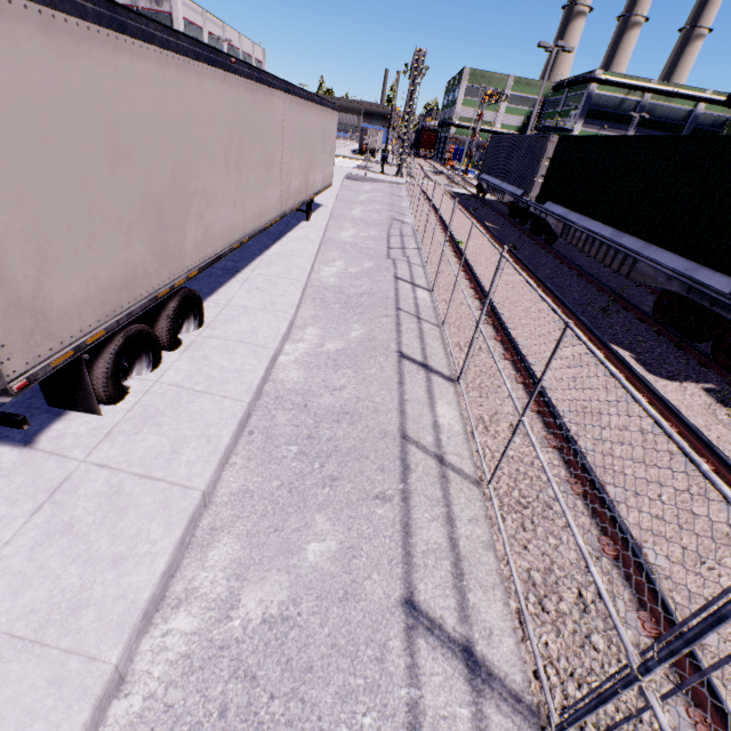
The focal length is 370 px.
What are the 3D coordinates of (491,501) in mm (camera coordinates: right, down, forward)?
(1377, 1489, 3986)

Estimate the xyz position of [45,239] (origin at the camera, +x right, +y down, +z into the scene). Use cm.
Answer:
(-264, -104, 301)

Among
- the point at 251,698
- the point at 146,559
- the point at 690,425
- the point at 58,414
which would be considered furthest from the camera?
the point at 690,425

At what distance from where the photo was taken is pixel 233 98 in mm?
5762

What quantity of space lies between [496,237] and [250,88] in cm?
1160

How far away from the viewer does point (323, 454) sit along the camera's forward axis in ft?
15.2

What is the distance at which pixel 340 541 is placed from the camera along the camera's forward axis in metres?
3.43

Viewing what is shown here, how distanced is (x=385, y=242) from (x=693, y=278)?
9.52 metres

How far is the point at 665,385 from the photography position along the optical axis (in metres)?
6.76

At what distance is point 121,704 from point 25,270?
3.26 m

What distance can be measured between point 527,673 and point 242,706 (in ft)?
6.66

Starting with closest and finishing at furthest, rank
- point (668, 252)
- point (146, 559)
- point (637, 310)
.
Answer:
point (146, 559) < point (668, 252) < point (637, 310)

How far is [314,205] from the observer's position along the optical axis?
16234mm

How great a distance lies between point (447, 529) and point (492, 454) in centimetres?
130

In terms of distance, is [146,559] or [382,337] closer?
[146,559]

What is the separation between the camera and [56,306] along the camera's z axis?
323 cm

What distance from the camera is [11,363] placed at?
115 inches

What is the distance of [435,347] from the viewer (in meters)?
6.92

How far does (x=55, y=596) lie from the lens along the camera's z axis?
8.54ft

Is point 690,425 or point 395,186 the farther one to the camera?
point 395,186

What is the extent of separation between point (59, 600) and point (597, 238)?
13.9 m

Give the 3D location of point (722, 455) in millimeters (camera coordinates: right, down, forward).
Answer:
(4642, 1166, 4754)
